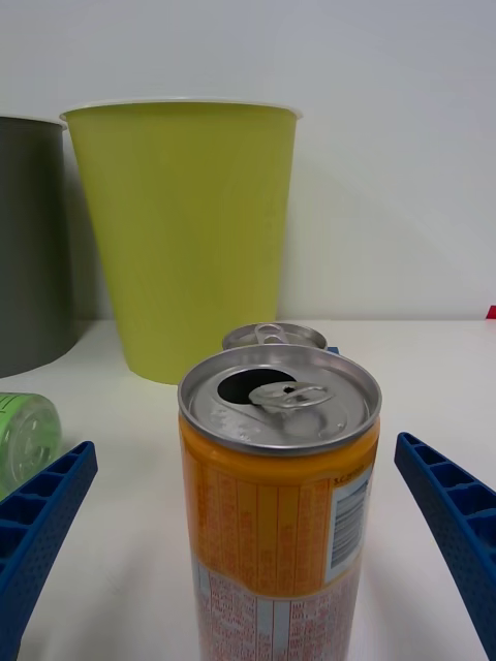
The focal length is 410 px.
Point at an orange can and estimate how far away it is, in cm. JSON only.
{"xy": [276, 497], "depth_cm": 8.6}
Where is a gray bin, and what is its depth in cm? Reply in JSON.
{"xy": [30, 242], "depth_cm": 37.0}
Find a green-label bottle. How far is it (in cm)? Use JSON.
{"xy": [22, 435], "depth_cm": 22.7}
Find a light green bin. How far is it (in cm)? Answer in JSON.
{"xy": [185, 231], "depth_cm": 31.2}
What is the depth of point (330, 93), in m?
0.427
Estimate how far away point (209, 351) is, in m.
0.361
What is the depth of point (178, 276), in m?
0.329
